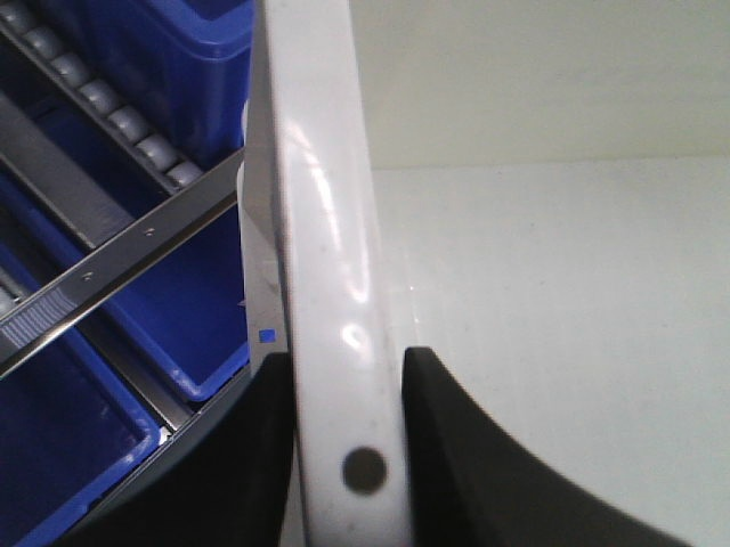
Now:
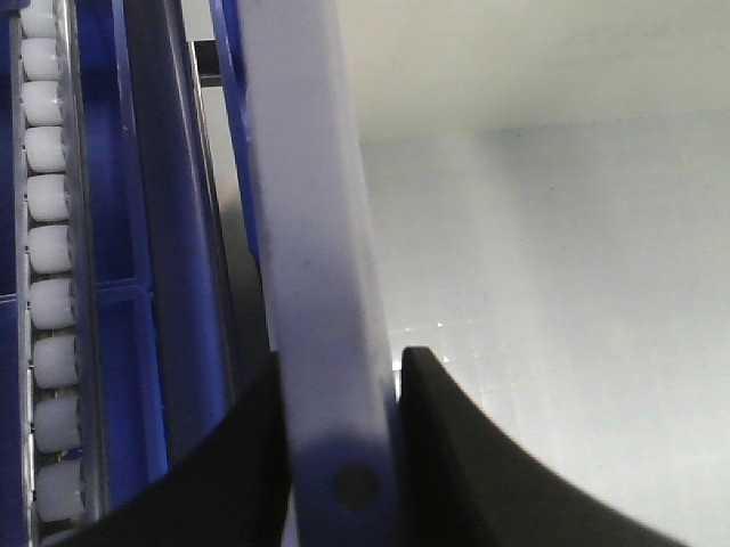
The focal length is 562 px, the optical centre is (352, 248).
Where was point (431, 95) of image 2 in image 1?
[416, 143]
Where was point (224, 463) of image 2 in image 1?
on the gripper
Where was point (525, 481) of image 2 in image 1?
on the gripper
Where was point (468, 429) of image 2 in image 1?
on the gripper
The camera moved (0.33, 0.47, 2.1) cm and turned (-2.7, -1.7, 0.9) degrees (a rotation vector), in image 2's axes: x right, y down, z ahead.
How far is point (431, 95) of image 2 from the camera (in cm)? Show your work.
In image 1: (416, 143)
Lens distortion: small
Corrected for the turn = (416, 143) rotated by (2.7, 1.7, -0.9) degrees = (432, 114)
Parallax in y = 114 - 95 = 19 px
Pixels from centre = 114 - 248 = -134 px
Depth = (focal length · move down - pixels from centre · move ahead) / parallax = (562 · 0.47 - (-134) · 2.1) / 19 = (264.14 - (-281.4)) / 19 = 545.54 / 19 = 28.7 cm
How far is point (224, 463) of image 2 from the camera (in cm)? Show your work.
In image 1: it moves with the camera, so can't triangulate
Depth ≈ 7.7 cm
